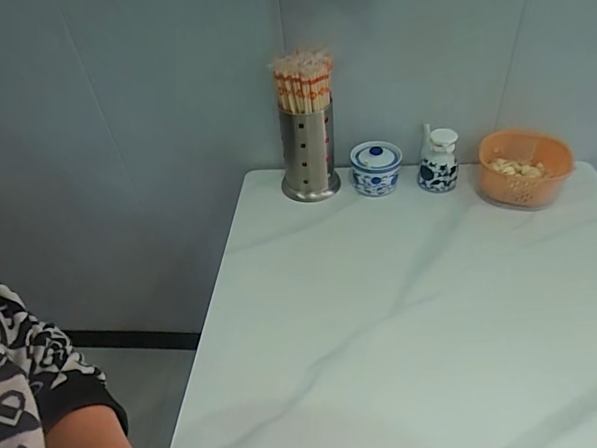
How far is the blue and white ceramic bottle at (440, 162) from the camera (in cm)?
84.8
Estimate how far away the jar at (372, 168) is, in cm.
87.0
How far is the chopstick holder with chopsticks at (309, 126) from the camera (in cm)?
82.2
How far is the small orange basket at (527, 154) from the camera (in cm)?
81.5
